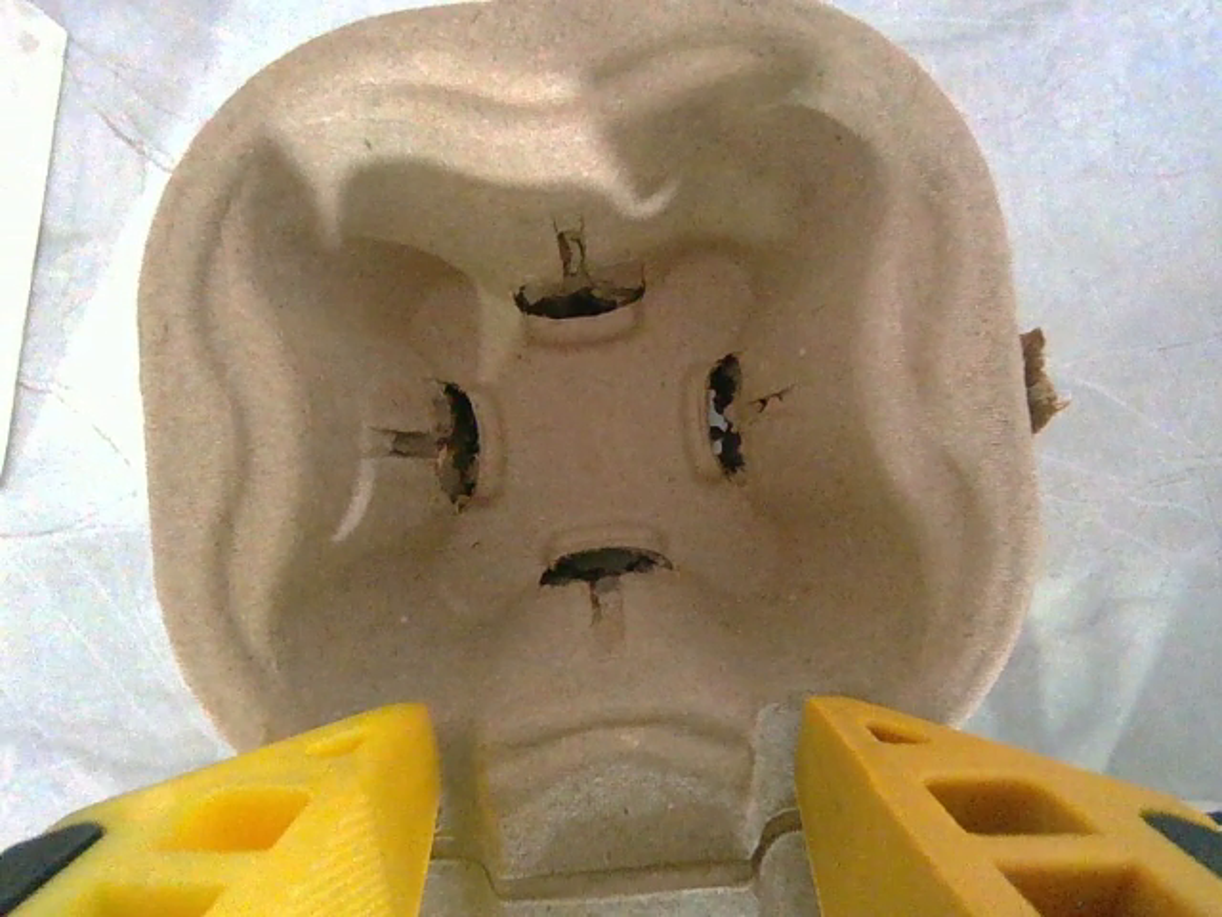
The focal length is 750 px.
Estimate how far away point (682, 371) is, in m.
0.133
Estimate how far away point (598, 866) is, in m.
0.091
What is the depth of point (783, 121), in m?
0.100
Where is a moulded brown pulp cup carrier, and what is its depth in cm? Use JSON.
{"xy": [583, 363], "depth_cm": 13.3}
